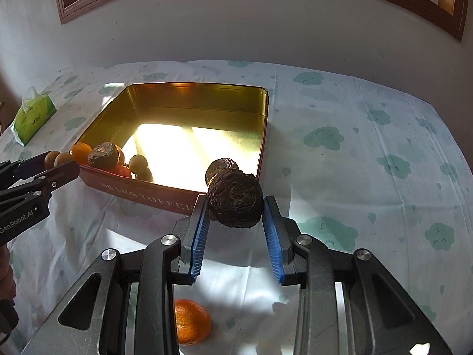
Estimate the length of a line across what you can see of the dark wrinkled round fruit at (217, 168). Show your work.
Physical size ≈ 3.5 cm
Endpoints: (205, 176), (233, 160)
Size in the image = √((233 - 205)² + (176 - 160)²) = 32 px
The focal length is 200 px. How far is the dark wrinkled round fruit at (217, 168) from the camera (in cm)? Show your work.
Distance = focal length · physical size / size in the image = 200 · 3.5 / 32 = 21.9 cm
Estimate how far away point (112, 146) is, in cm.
19.9
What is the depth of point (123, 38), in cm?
57.8
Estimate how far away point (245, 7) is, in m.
0.452
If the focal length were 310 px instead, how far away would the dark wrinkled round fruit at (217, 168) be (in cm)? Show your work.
Distance = focal length · physical size / size in the image = 310 · 3.5 / 32 = 33.9 cm
